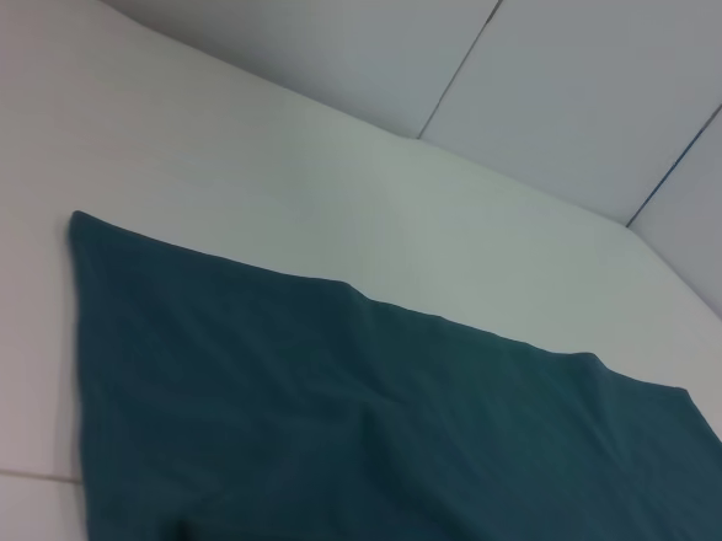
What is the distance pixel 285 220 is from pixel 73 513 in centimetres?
31.0

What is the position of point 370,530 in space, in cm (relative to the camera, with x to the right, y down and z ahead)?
(0.4, 11.7, 33.9)

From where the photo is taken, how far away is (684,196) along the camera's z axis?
3.354 ft

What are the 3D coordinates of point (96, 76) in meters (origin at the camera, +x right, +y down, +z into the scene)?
(-0.208, -0.153, 0.593)

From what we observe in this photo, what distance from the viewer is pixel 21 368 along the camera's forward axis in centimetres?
31.7

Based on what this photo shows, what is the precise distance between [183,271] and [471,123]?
1.877ft

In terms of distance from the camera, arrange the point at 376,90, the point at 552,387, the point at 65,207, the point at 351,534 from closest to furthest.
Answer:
1. the point at 351,534
2. the point at 65,207
3. the point at 552,387
4. the point at 376,90

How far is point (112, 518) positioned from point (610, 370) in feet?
1.51

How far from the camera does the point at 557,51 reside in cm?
89.2

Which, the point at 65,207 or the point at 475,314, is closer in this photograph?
the point at 65,207

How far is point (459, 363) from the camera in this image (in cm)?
50.4

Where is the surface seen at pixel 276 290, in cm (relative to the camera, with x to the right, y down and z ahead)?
(-5.2, 1.3, 46.2)

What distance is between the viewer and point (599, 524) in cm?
43.6

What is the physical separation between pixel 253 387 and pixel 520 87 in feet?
2.13

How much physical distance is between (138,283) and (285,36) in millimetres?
480

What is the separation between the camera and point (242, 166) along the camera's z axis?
0.59 meters

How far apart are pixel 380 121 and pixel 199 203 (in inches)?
16.37

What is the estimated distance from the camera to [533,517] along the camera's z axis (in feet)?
1.34

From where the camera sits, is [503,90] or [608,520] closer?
[608,520]

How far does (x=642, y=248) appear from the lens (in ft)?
3.34

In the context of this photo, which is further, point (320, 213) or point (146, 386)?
point (320, 213)

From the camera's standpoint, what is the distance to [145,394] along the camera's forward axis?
1.109ft

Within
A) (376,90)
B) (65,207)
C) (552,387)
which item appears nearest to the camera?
(65,207)
